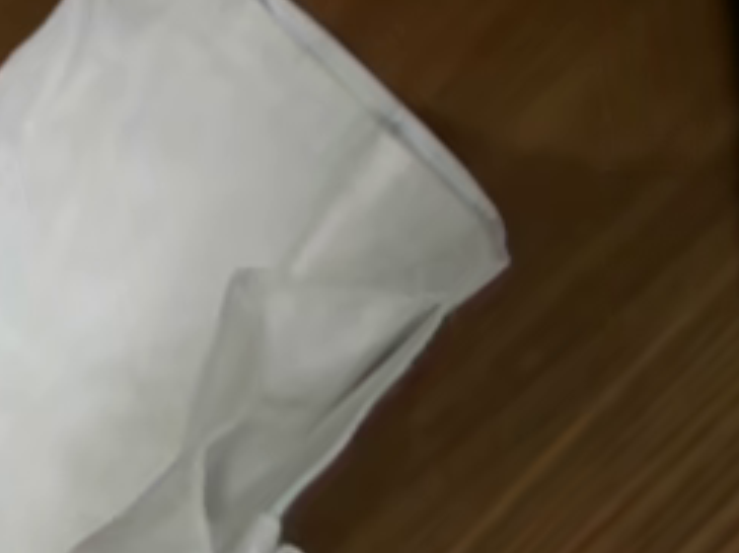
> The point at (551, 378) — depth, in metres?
0.364 m
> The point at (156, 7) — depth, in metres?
0.421 m
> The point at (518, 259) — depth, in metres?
0.374 m
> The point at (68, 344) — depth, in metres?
0.405 m
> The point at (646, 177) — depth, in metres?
0.369 m
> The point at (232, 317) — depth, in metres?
0.384 m
